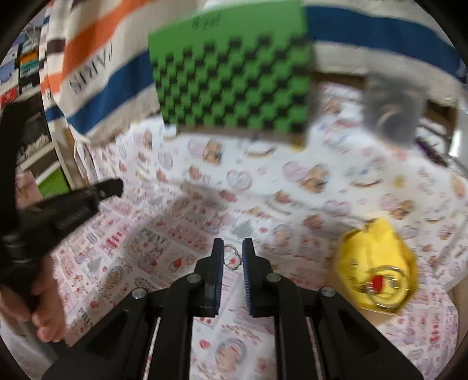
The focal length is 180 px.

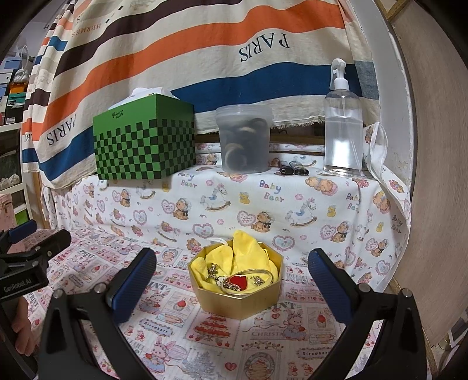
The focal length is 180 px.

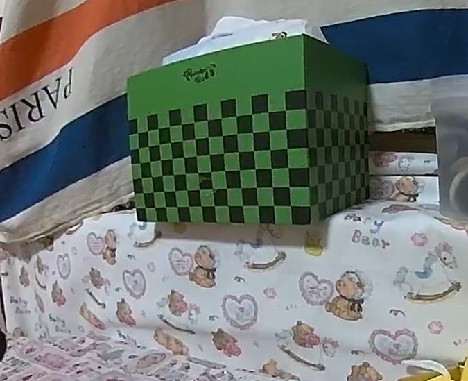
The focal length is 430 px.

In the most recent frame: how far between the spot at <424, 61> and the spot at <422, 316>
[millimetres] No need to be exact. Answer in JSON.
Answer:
{"estimate_mm": 224}
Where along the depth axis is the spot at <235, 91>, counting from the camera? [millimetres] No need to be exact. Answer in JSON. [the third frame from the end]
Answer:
{"estimate_mm": 146}
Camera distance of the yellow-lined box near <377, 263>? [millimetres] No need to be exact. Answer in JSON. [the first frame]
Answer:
{"estimate_mm": 156}
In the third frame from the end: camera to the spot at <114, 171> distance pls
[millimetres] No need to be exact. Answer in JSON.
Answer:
{"estimate_mm": 387}
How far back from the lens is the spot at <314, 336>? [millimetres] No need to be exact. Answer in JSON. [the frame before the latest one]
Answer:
{"estimate_mm": 133}
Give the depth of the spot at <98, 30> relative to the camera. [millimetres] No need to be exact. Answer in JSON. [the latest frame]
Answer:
{"estimate_mm": 419}
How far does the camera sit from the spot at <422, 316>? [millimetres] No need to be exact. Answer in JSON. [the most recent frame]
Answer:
{"estimate_mm": 265}
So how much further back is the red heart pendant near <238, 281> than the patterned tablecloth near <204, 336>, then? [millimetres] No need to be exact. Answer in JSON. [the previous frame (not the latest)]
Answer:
{"estimate_mm": 68}
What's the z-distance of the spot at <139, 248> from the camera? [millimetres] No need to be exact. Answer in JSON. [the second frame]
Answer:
{"estimate_mm": 310}
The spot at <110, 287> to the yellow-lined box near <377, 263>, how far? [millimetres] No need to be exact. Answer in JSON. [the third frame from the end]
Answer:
{"estimate_mm": 339}
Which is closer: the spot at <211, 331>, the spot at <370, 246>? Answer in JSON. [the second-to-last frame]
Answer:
{"estimate": "spot at <211, 331>"}
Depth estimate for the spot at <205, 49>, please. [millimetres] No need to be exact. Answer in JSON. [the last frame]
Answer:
{"estimate_mm": 365}
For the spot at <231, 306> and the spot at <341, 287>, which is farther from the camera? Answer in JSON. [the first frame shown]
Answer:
{"estimate": "spot at <231, 306>"}
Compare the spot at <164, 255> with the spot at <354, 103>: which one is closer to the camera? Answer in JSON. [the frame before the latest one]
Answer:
{"estimate": "spot at <354, 103>"}
